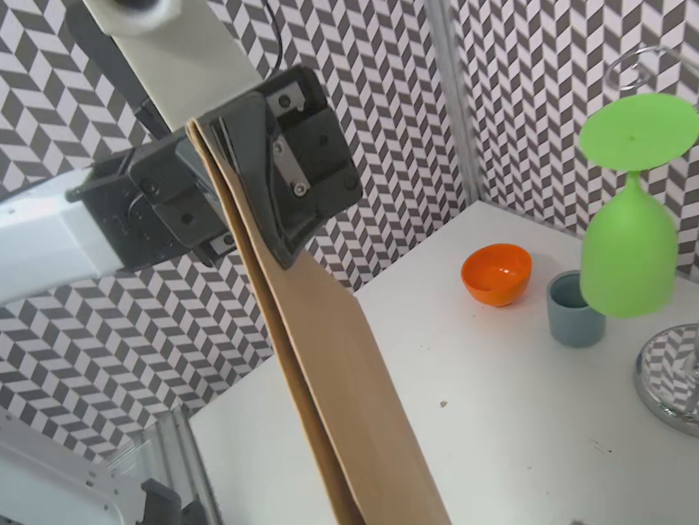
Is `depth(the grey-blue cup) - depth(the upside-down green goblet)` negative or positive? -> positive
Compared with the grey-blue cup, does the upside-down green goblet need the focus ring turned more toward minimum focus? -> yes
